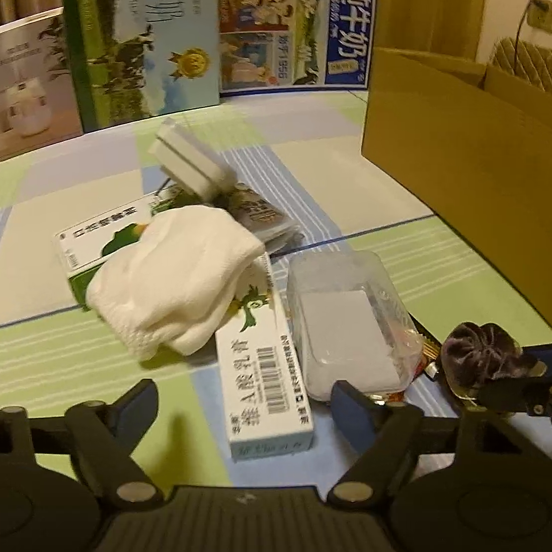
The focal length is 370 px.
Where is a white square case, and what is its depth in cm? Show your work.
Position in the image: (196, 165)
Edge pixels: (175, 183), (207, 145)
Size in the image = √((207 − 175)² + (183 − 145)²) = 50 px
True size ≈ 3.2 cm
Distance = focal length × true size / size in the image = 370 × 3.2 / 50 = 23.7 cm
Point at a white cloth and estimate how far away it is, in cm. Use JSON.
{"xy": [181, 279], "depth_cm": 19.0}
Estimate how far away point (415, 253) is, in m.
0.274
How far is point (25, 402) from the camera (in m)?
0.186
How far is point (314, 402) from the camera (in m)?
0.189
